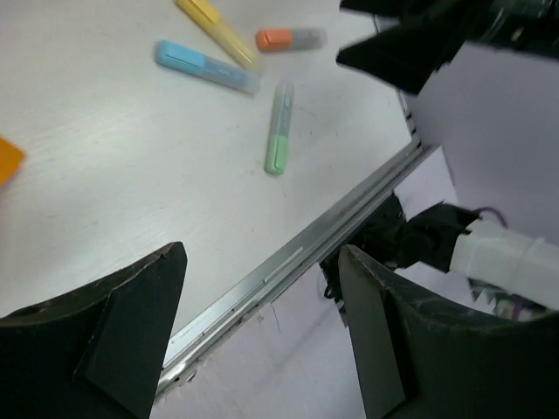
Suppose a tracker confused the two and placed the blue highlighter located at (173, 56) at the green highlighter located at (278, 141)'s location. In the image, is its error toward the left or right?
1. left
2. right
2.
Scanning the camera image from right to left, does the blue highlighter located at (173, 56) show up later than the gripper?
1. yes
2. no
1.
